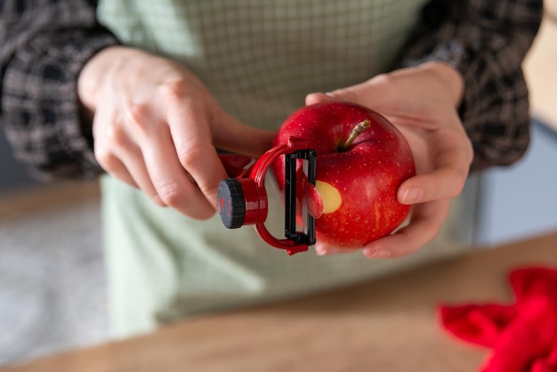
Does the red apple seen at <351, 172> lie farther from the camera than point <25, 116>? No
Please identify which of the vegetable peeler seen at <254, 194> and point <263, 263> is nearest the camera. The vegetable peeler seen at <254, 194> is closer to the camera.
If I'm looking through this camera, how far away is point <385, 193>? 0.527 m.
Give the depth of point <173, 198> relative to the camera. About 0.547 m from the camera.
What's the distance between the vegetable peeler seen at <254, 194> and the red apple seen at <351, 172>? Around 0.060 m, point to point.
